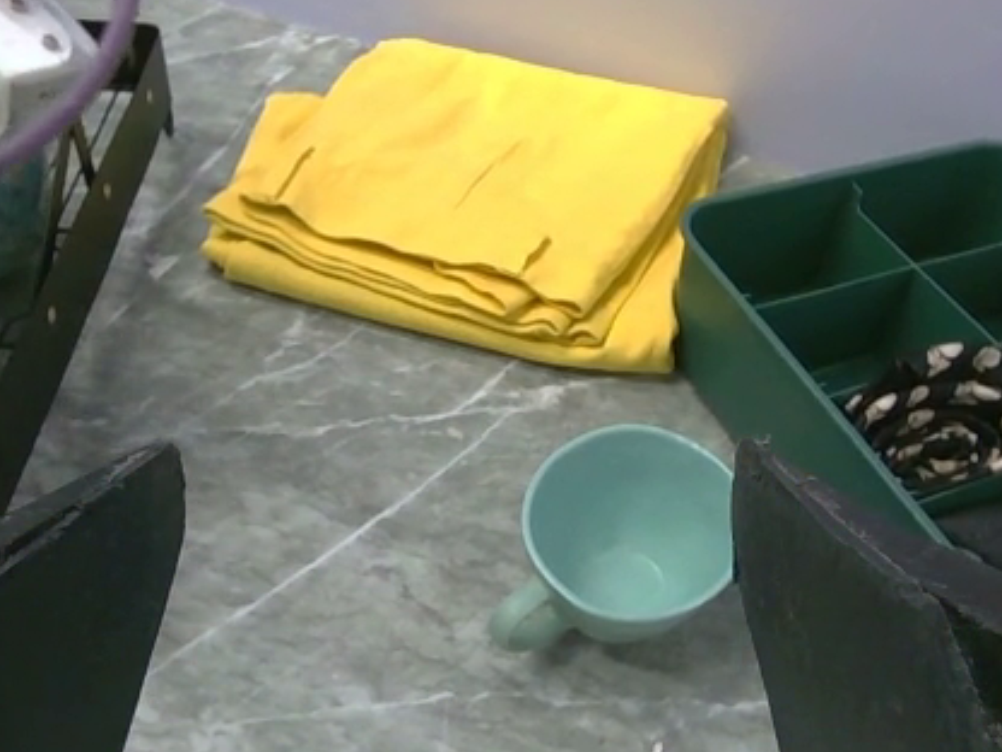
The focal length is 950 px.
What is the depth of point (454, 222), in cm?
53.2
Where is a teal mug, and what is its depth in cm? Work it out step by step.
Pixel: (625, 512)
Endpoints: (606, 430), (613, 642)
Size in pixels = √((613 - 606)² + (642 - 430)²) = 212 px
True size ≈ 8.8 cm
Distance from the camera = focal length × true size / size in pixels = 950 × 8.8 / 212 = 39.4 cm
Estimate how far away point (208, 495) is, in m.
0.438
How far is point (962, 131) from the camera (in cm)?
59.0
